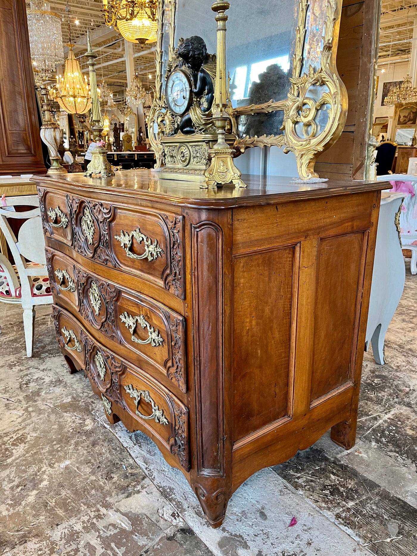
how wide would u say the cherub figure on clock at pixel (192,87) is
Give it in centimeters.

16.1 centimeters

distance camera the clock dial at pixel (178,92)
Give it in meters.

1.791 meters

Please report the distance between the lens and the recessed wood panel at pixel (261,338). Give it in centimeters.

146.0 centimeters

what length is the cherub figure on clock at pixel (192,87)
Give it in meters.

0.327 meters

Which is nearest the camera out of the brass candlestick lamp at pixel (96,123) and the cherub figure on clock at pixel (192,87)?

the cherub figure on clock

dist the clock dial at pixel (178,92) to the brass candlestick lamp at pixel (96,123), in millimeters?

478 millimeters

